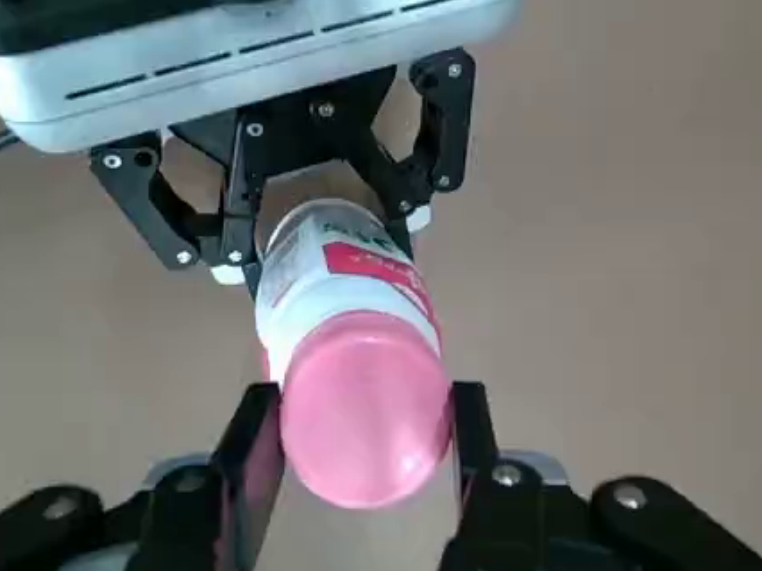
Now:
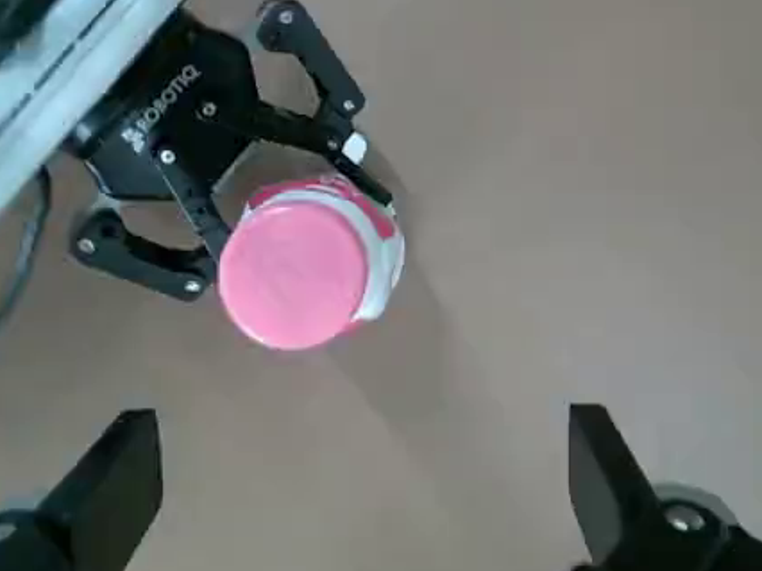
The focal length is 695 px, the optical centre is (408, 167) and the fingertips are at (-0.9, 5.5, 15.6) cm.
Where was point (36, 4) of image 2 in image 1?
out of view
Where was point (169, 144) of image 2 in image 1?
[265, 118]
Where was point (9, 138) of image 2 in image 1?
[176, 80]
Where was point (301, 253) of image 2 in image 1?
[392, 400]
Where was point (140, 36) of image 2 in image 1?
[377, 61]
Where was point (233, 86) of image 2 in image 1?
[361, 102]
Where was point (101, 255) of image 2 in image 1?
[117, 175]
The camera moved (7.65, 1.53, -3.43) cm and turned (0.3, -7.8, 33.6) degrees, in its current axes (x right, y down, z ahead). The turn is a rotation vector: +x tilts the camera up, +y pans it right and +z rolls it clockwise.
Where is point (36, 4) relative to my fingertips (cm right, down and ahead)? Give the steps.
Same point in image 1: out of view, so can't triangulate
Depth by eye ~ 18.0 cm
Right of the camera = (x - centre x) * depth / focal length = (36 - 408) * 18.0 / 695 = -9.6 cm
Down from the camera = (y - centre y) * depth / focal length = (4 - 167) * 18.0 / 695 = -4.2 cm
Offset = (right, down, depth) - fingertips = (-9.6, -4.2, 18.0) - (-0.9, 5.5, 15.6) = (-8.7, -9.7, 2.4) cm
Is that point where the fingertips would close? no
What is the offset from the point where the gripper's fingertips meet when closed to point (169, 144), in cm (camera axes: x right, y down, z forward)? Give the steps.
Same point in image 1: (265, 118)
Lens distortion: small
Corrected for the turn = (265, 118) rotated by (-0.3, 7.8, -33.6) degrees = (354, 181)
Shift in x = 354 - 169 = 185 px
Pixels from centre = 354 - 408 = -54 px
Depth = (focal length * move right - pixels from centre * move ahead) / shift = (695 * 7.65 - (-54) * (-3.43)) / 185 = (5316.75 - 185.22) / 185 = 5131.53 / 185 = 27.7 cm
Right of the camera = (x - centre x) * depth / focal length = (169 - 408) * 27.7 / 695 = -9.5 cm
Down from the camera = (y - centre y) * depth / focal length = (144 - 167) * 27.7 / 695 = -0.9 cm
Offset = (right, down, depth) - fingertips = (-9.5, -0.9, 27.7) - (-0.9, 5.5, 15.6) = (-8.6, -6.4, 12.1) cm
Is that point where the fingertips would close? no
